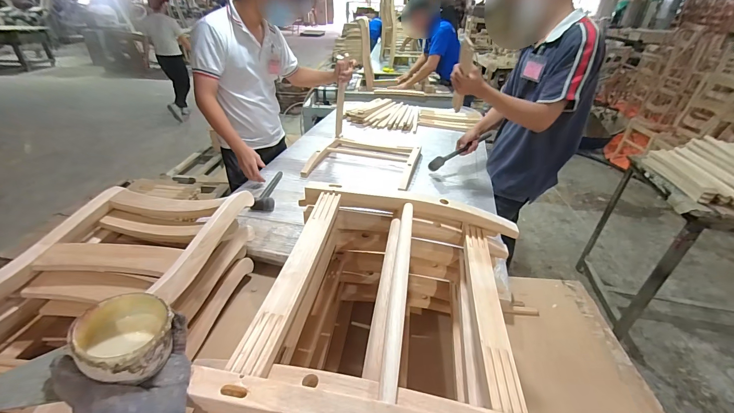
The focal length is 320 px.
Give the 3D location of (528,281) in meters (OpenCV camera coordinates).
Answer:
(0.503, 0.232, 0.995)

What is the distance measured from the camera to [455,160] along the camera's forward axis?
1618 mm

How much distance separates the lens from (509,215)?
1.46m

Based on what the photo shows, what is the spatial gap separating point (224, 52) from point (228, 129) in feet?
1.04

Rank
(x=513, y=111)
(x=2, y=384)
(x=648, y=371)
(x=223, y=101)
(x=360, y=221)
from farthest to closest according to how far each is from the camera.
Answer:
(x=648, y=371) → (x=223, y=101) → (x=513, y=111) → (x=360, y=221) → (x=2, y=384)

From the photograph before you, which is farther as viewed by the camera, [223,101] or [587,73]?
[223,101]

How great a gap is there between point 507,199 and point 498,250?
819mm

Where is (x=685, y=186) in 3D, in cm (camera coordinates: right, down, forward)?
(138.4, -8.5, 139.2)

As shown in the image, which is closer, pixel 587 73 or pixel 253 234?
pixel 253 234

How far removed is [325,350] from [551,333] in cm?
59.4

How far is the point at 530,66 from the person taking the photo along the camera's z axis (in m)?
1.28

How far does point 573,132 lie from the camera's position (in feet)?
4.14

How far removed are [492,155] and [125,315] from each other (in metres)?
1.49

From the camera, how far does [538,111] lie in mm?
1192

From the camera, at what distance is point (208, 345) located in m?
0.80

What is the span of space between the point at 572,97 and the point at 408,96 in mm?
1713

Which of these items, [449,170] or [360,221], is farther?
[449,170]

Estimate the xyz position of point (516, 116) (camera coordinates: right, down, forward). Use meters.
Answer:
(0.589, -0.356, 1.262)

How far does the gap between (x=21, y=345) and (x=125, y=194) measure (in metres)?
0.42

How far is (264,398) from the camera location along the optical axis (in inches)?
13.20

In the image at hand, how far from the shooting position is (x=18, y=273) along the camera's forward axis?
2.303ft

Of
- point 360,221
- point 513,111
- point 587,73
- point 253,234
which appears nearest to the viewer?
point 360,221

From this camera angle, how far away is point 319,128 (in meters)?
2.05
